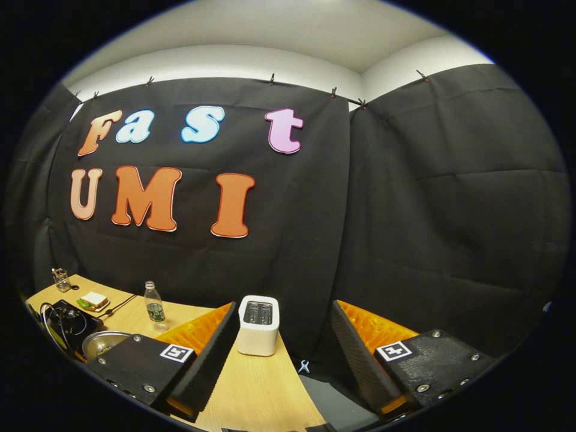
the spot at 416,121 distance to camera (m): 0.520
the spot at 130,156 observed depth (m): 0.581
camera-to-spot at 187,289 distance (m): 0.656
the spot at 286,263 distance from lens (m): 0.756
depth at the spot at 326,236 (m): 0.777
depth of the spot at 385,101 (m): 0.671
